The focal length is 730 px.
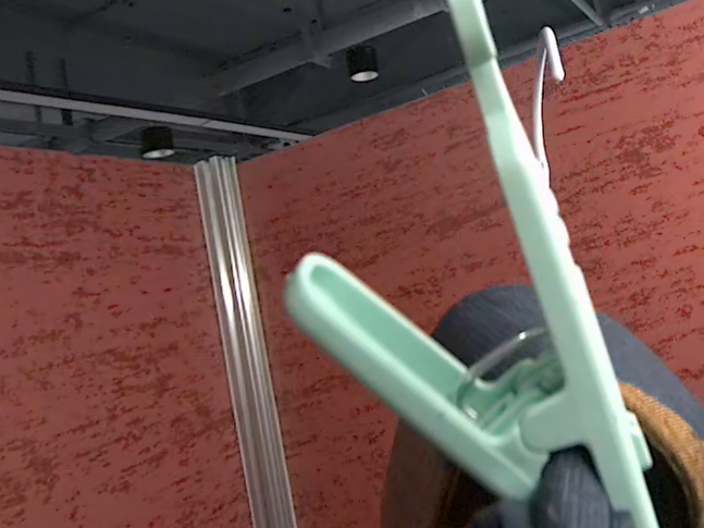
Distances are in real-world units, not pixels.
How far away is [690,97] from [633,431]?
0.72 meters

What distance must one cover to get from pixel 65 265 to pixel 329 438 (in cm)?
34.1

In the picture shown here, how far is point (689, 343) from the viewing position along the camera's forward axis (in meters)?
0.73

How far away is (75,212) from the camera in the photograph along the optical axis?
87.0cm

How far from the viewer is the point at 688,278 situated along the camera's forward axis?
728 mm

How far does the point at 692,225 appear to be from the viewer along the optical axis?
72.1 cm

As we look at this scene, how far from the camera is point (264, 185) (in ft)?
3.32

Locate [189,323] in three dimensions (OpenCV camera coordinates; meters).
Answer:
(-0.169, 0.057, 0.971)

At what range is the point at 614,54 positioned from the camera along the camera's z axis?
755 millimetres

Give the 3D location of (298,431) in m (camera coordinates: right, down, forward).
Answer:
(-0.048, 0.184, 1.000)

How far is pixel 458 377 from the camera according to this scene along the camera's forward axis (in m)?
0.09

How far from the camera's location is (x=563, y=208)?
79.7 cm

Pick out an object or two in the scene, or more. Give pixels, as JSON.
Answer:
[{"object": "mint pin", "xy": [533, 385]}]
